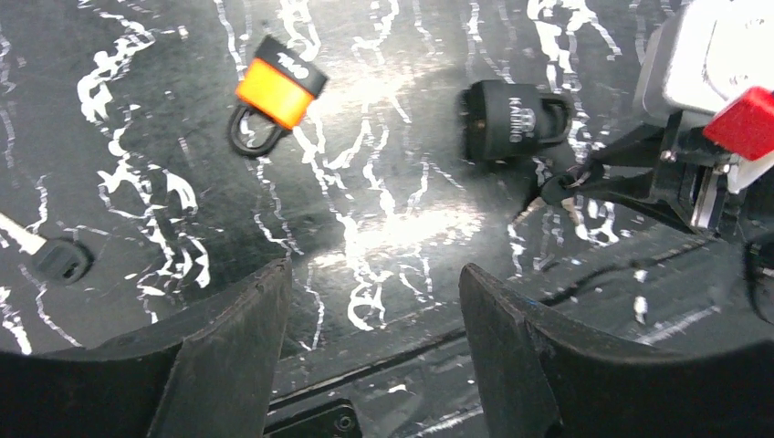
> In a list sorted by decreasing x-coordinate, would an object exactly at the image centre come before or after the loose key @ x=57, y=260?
before
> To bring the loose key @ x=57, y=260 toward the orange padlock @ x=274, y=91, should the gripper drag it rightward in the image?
yes
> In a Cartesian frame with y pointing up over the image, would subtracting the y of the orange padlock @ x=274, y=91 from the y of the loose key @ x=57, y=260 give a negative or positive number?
negative
